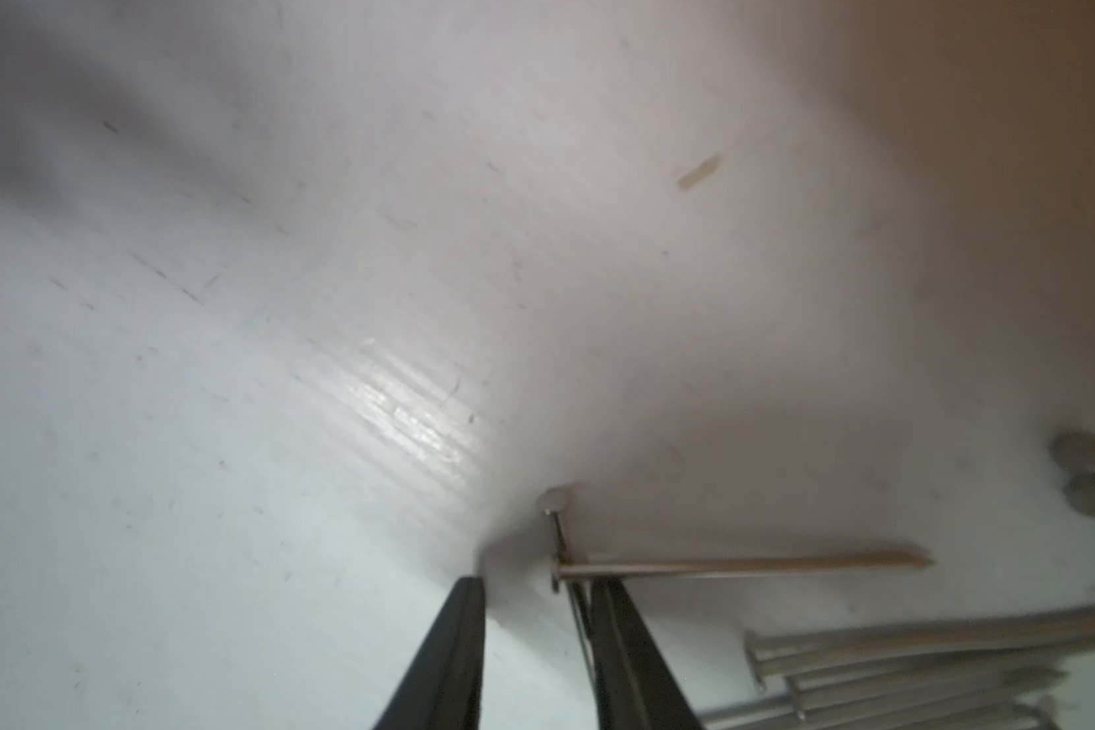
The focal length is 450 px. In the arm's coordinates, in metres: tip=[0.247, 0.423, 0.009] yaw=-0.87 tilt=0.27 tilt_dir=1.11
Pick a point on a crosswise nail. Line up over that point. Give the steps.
Crosswise nail: at (744, 565)
Where the gripper would land: (536, 600)
Gap right in the picture ≈ 0.039 m
Gap up in the picture ≈ 0.014 m
Picture right, in the arm's axes = (cos(yaw), sin(yaw)) = (cos(-0.87), sin(-0.87)) = (0.645, -0.764)
Picture up, in the arm's axes = (-sin(yaw), cos(yaw)) = (0.764, 0.645)
Move = gap right × picture right + gap up × picture up = 0.039 × (0.645, -0.764) + 0.014 × (0.764, 0.645) = (0.036, -0.021) m
Goal = tip + move = (0.247, 0.423) + (0.036, -0.021) = (0.283, 0.402) m
Length of the move = √(0.036² + (-0.021)²) = 0.042 m
Lined up to begin with (within 0.02 m)? 0.042 ≥ 0.02, so no
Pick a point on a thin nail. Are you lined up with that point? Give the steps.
Thin nail: at (555, 501)
Where the gripper would land: (536, 600)
Gap right in the picture ≈ 0.004 m
Gap up in the picture ≈ 0.024 m
Picture right, in the arm's axes = (cos(yaw), sin(yaw)) = (cos(-0.87), sin(-0.87)) = (0.645, -0.764)
Picture up, in the arm's axes = (-sin(yaw), cos(yaw)) = (0.764, 0.645)
Move = gap right × picture right + gap up × picture up = 0.004 × (0.645, -0.764) + 0.024 × (0.764, 0.645) = (0.021, 0.012) m
Goal = tip + move = (0.247, 0.423) + (0.021, 0.012) = (0.268, 0.435) m
Length of the move = √(0.021² + 0.012²) = 0.024 m
Lined up (within 0.02 m)? 0.024 ≥ 0.02, so no
